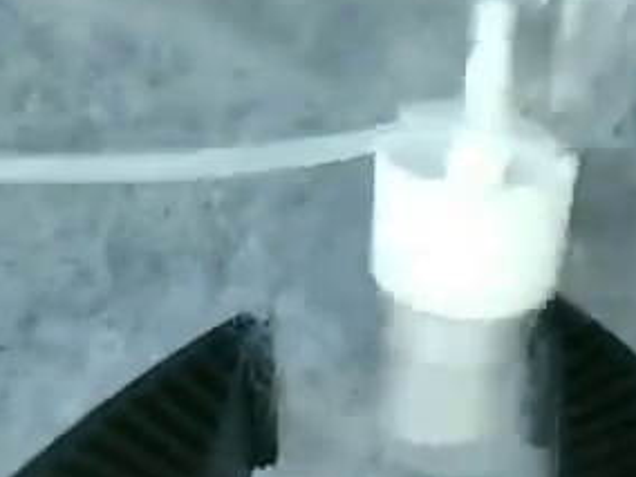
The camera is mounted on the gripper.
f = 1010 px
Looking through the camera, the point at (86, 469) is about 10cm away.
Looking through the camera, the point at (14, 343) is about 14cm away.
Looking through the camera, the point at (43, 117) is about 12cm away.
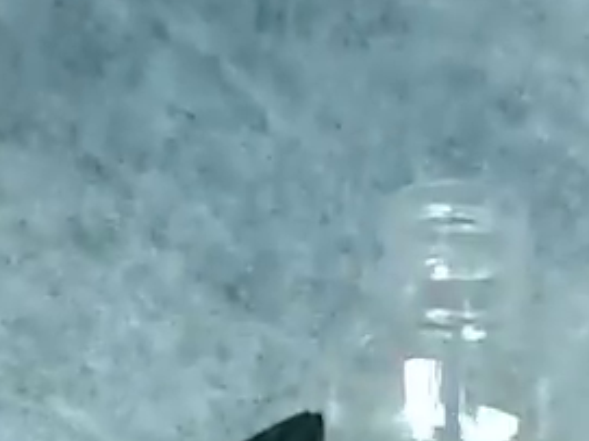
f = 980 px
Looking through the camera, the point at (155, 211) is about 15cm away.
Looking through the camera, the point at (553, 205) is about 14cm away.
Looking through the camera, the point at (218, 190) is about 15cm away.
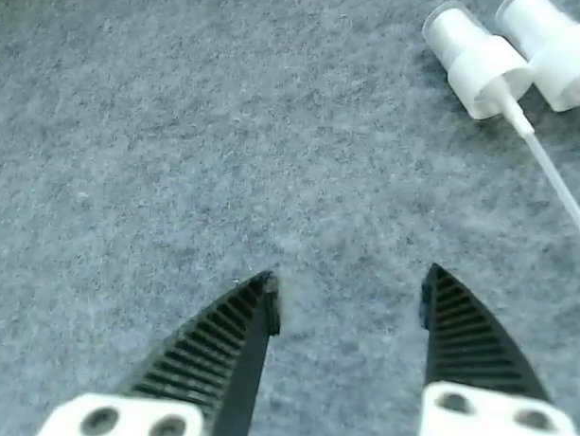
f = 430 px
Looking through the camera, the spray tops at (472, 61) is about 15cm away.
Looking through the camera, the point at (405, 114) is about 17cm away.
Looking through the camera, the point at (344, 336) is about 15cm away.
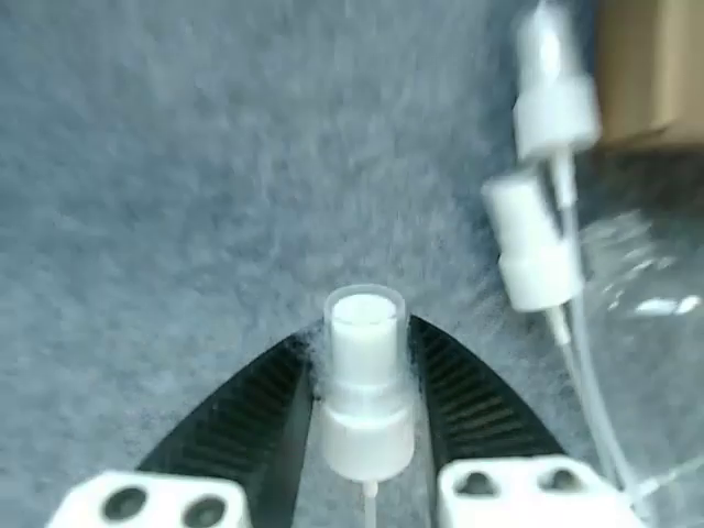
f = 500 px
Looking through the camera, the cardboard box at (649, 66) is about 12cm away.
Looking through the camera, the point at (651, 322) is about 17cm away.
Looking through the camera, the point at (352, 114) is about 17cm away.
